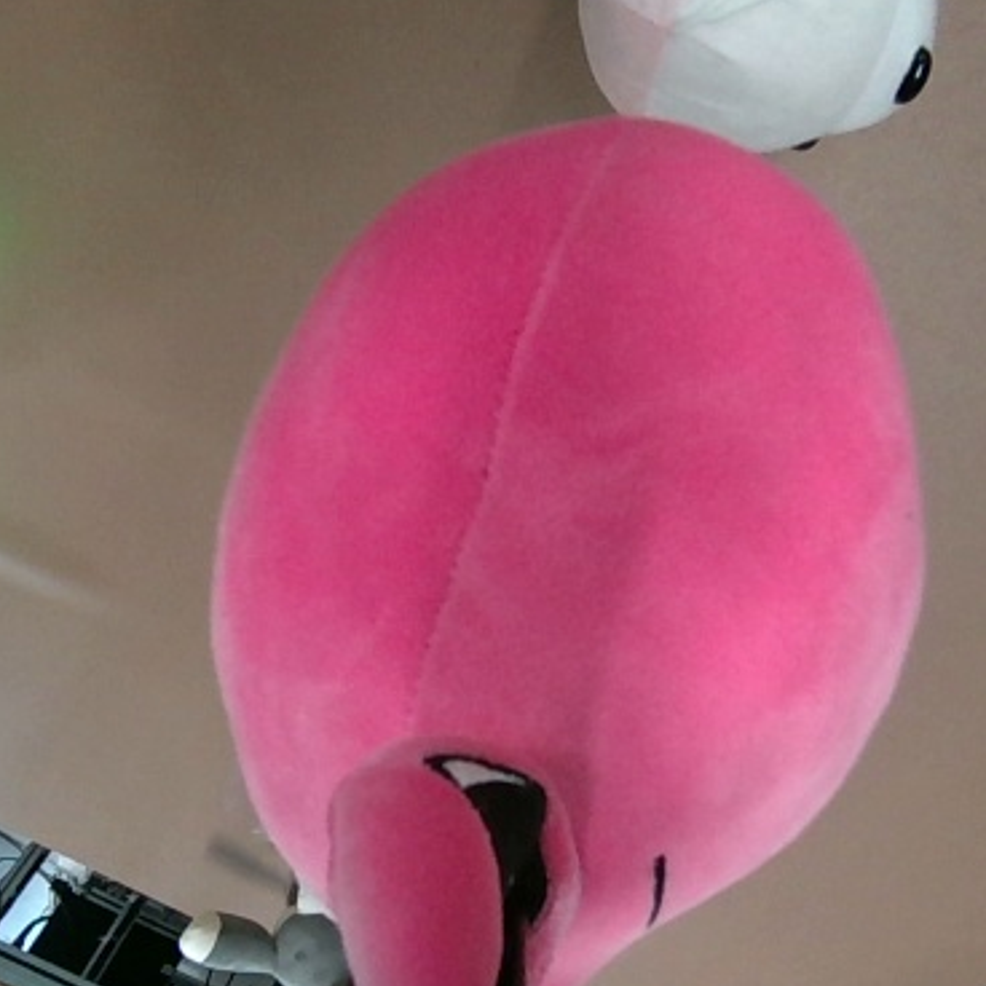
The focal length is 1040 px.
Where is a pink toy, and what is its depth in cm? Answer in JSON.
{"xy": [572, 513], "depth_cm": 16.7}
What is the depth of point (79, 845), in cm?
118.4
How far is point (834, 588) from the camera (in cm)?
17.2
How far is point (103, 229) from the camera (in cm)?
59.6
